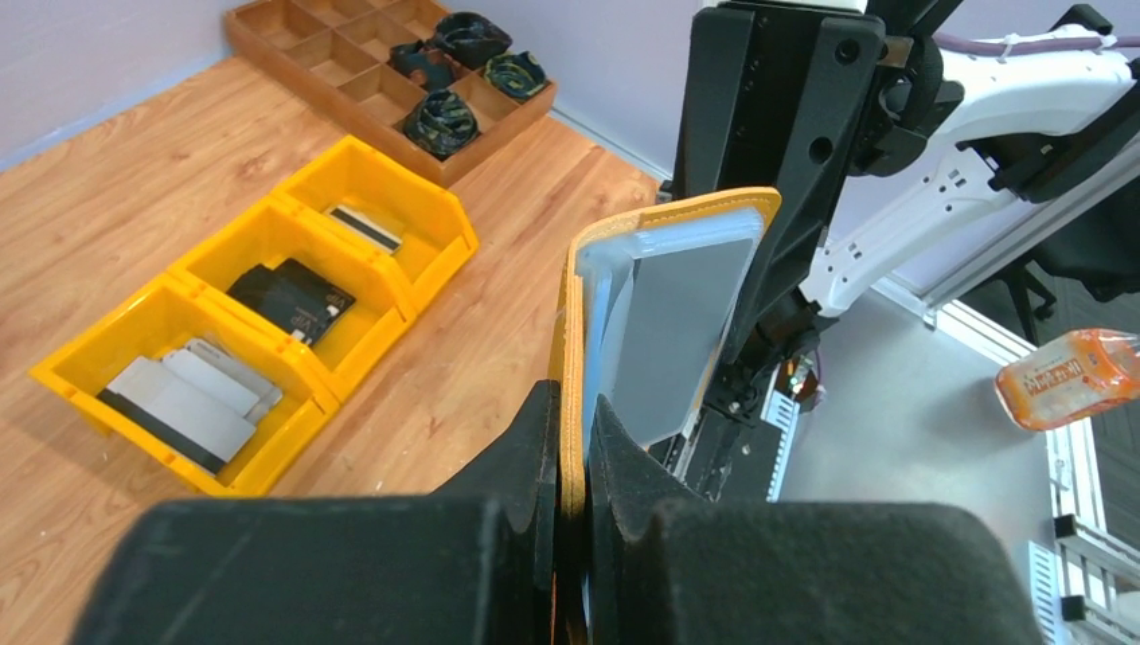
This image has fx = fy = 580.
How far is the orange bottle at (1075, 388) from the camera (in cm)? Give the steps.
True size ≈ 10.6 cm
Opposite edges: (1058, 339), (1086, 416)
Size in the image = √((1086 − 1058)² + (416 − 339)²) = 82 px
Depth = focal length × true size / size in the image = 580 × 10.6 / 82 = 75.0 cm
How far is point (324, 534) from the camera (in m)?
0.03
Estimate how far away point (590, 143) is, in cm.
87.1
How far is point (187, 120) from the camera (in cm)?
67.2
